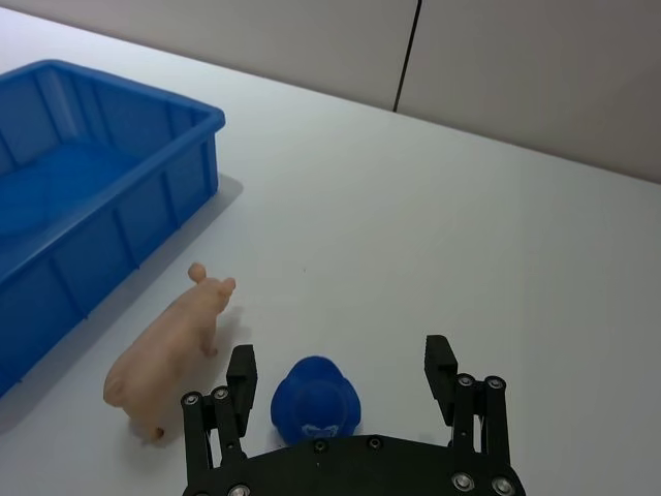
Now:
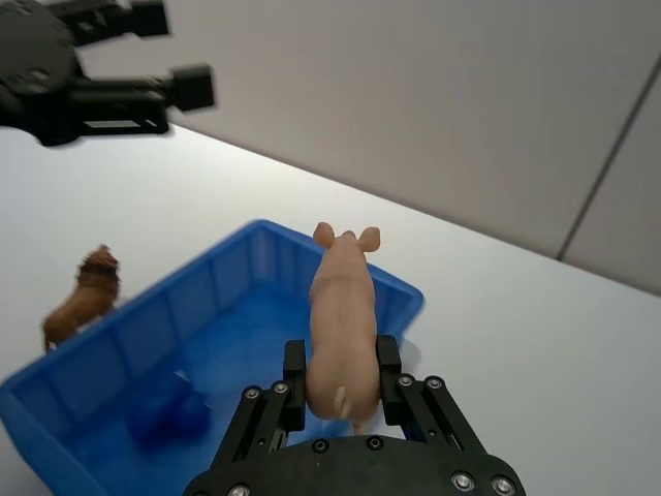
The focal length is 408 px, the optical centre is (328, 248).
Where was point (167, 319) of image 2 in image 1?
out of view
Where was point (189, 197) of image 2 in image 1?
out of view
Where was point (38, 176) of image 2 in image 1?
out of view
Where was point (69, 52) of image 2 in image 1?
out of view
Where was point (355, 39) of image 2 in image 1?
out of view
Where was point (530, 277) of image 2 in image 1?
[362, 125]
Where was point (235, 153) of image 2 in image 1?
[55, 31]
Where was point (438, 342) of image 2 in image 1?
[263, 179]
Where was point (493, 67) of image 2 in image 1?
out of view
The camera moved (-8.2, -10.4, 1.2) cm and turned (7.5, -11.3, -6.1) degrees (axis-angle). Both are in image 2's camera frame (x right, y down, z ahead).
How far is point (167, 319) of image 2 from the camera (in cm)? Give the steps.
In image 1: out of view, so can't triangulate
Estimated depth: about 32.7 cm
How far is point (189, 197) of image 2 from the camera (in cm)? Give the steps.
In image 1: out of view, so can't triangulate
Estimated depth: about 54.9 cm
